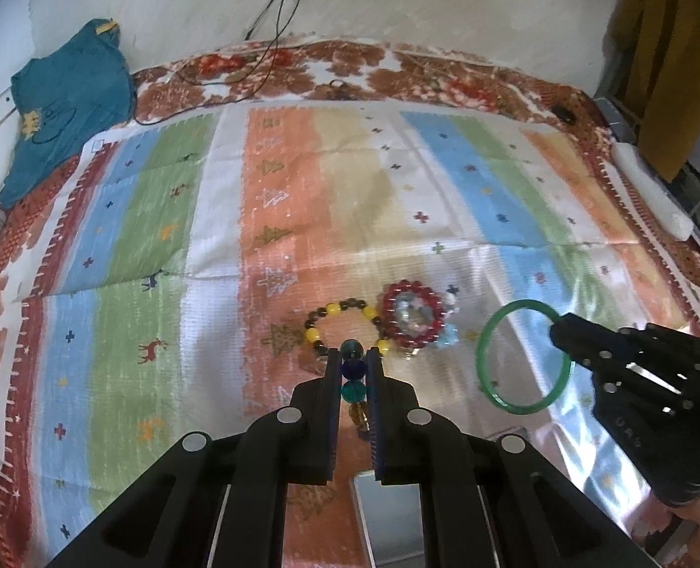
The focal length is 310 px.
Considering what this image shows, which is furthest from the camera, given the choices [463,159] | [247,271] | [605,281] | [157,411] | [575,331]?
[463,159]

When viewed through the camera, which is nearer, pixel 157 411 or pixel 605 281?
pixel 157 411

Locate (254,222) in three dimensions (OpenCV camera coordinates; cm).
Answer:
(-11.8, -7.6, 35.8)

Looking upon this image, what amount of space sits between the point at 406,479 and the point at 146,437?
26.1 centimetres

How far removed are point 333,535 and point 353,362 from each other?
18.7cm

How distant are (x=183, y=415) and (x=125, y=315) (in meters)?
0.135

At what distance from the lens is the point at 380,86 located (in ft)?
2.055

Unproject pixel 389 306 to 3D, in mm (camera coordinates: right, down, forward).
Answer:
(39, 22, 303)

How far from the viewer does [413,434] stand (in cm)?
7.2

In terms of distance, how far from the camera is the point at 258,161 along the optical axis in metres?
0.422

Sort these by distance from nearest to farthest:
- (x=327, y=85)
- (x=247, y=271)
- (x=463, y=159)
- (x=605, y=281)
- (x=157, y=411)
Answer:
(x=157, y=411) < (x=247, y=271) < (x=605, y=281) < (x=463, y=159) < (x=327, y=85)

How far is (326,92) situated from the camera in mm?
592

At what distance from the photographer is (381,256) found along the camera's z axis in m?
0.346

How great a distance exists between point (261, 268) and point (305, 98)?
45.3cm

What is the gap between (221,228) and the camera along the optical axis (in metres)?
0.347

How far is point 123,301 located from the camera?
27.5 centimetres

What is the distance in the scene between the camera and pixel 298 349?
28.0 cm

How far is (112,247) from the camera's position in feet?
1.032

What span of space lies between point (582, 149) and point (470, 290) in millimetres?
734

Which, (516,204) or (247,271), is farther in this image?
(516,204)

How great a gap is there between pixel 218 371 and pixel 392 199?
0.304 metres

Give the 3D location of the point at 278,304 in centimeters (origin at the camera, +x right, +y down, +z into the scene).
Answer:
(-7.3, 2.1, 30.4)

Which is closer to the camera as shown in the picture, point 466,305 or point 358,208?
point 466,305
